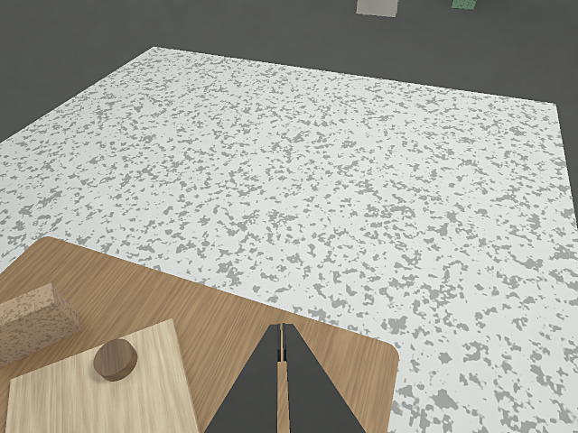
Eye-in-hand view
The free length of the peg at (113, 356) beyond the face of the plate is 13 mm.
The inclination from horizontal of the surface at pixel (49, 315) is 90°.
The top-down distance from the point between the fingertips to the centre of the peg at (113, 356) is 155 mm.
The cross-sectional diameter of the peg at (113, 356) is 31 mm.
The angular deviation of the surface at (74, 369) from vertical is 90°.
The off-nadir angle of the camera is 44°.
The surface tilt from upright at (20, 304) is 90°.
